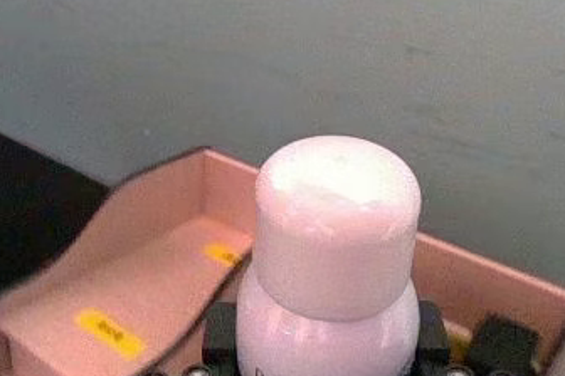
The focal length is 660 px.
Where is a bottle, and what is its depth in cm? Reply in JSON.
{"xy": [327, 308], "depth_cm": 12.3}
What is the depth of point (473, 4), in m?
0.43
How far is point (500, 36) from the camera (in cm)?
43.0
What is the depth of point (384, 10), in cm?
47.5
